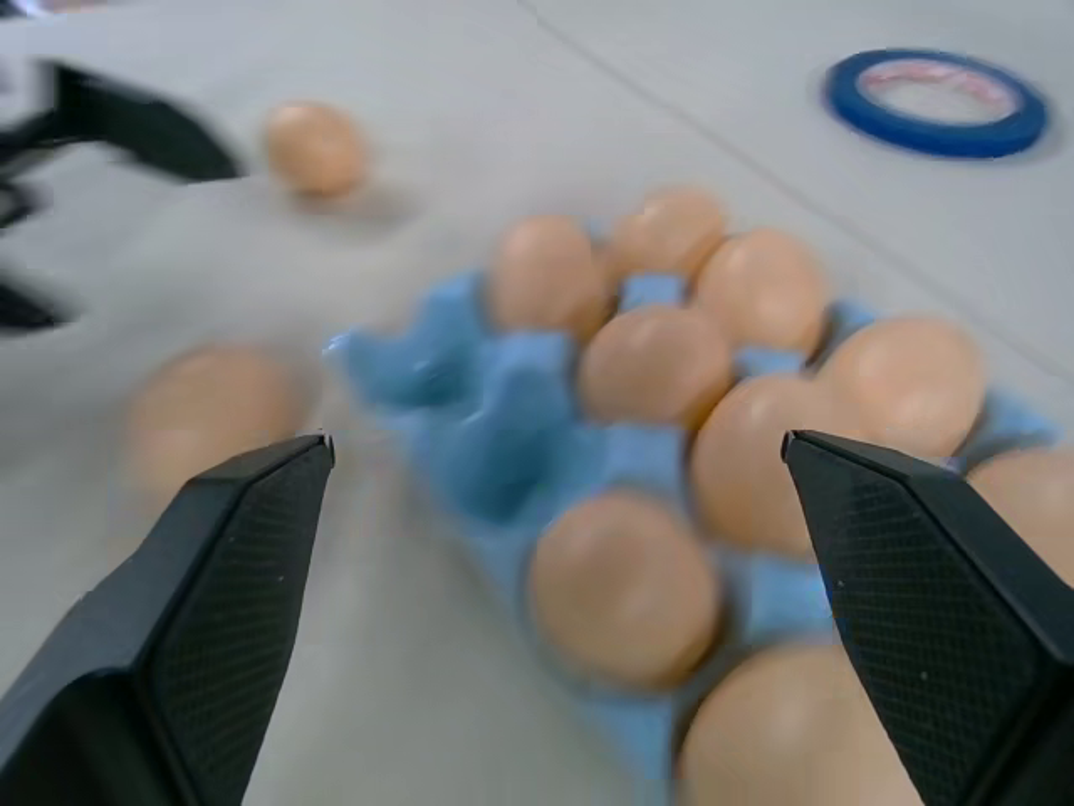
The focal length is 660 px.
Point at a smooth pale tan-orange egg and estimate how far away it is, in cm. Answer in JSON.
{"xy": [625, 586], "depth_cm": 13.2}
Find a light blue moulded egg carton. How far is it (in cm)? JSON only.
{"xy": [479, 403], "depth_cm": 19.5}
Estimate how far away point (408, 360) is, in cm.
21.1
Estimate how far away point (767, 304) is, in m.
0.193
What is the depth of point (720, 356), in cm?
17.2
